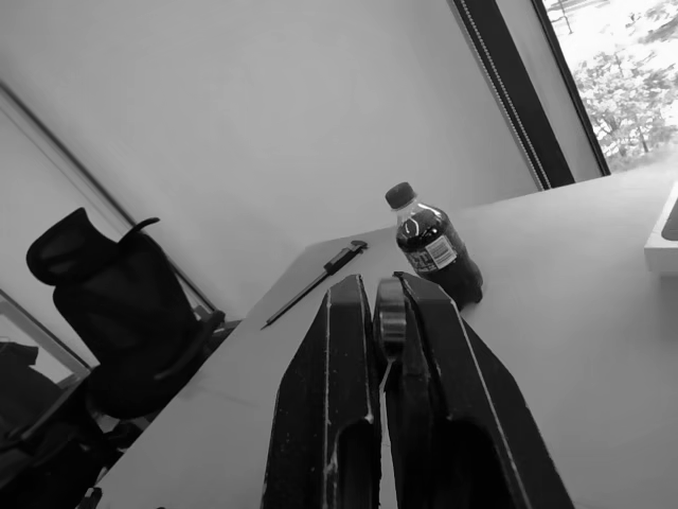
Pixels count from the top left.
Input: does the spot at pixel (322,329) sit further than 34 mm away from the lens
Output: Yes
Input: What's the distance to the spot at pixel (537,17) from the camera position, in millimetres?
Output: Approx. 744 mm
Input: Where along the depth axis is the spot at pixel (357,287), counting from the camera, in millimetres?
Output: Approx. 86 mm
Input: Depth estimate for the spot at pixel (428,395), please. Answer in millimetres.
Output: Approx. 62 mm
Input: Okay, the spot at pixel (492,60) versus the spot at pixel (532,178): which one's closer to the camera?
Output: The spot at pixel (492,60)
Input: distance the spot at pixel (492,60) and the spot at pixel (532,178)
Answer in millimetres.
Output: Approx. 237 mm
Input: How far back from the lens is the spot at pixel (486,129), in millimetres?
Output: Approx. 789 mm
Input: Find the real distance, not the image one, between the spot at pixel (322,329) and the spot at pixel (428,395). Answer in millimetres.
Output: Approx. 21 mm
